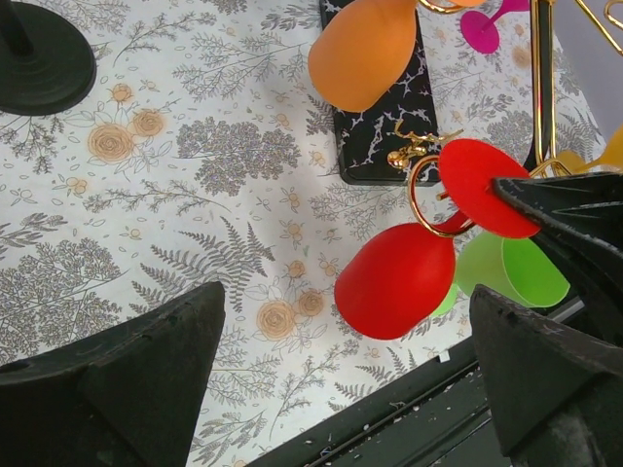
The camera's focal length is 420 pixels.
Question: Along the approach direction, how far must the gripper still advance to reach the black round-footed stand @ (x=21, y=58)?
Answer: 28.3 cm

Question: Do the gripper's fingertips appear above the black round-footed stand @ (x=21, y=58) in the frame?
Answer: No

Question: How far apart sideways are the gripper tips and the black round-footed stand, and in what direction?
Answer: Left: 29.5 cm

